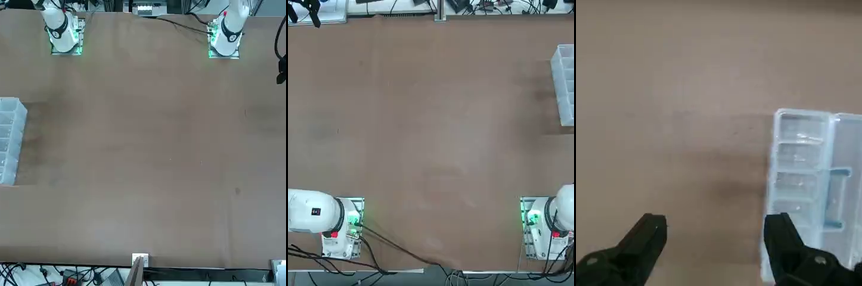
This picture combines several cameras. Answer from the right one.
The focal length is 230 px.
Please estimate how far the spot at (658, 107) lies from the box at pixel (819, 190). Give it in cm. Looks like 39.9 centimetres.
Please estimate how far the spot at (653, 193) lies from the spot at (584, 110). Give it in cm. Looks like 25.2 centimetres.
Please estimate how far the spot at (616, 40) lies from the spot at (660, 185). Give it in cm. Looks like 34.9 centimetres.
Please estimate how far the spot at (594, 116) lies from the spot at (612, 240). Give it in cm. Looks like 30.7 centimetres.
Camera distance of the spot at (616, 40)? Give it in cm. It's roughly 53.7 centimetres from the lens.
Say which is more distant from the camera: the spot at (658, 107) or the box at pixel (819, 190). The spot at (658, 107).
